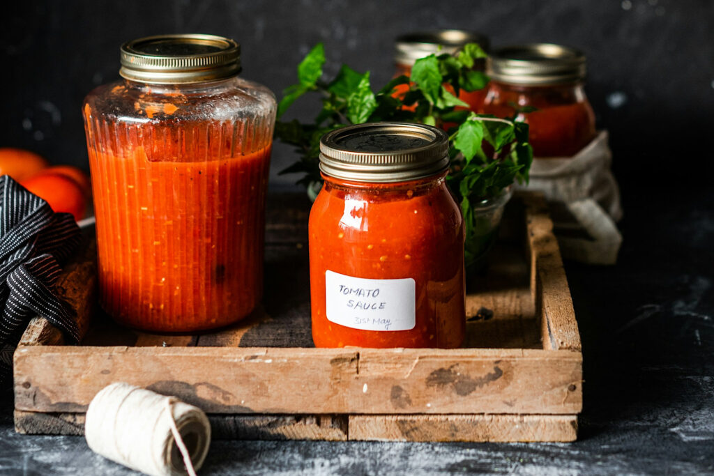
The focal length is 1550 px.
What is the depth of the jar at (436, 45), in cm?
109.3
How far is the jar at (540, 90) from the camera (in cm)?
106.7
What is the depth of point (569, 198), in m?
1.07
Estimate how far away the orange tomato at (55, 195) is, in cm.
106.2
